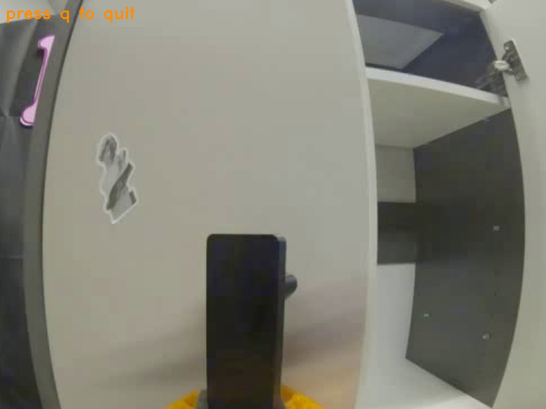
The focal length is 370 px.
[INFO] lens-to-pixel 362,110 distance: 18.0 centimetres
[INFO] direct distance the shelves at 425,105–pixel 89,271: 41.4 centimetres
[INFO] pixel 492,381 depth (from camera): 36.1 centimetres
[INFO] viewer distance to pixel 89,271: 19.6 centimetres
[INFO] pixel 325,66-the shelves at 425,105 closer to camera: pixel 325,66
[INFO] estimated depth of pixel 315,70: 18.9 centimetres
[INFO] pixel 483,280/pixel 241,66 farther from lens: pixel 483,280
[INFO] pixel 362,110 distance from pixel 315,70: 3.8 centimetres
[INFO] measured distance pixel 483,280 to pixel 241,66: 43.5 centimetres
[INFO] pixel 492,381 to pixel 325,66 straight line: 47.6 centimetres
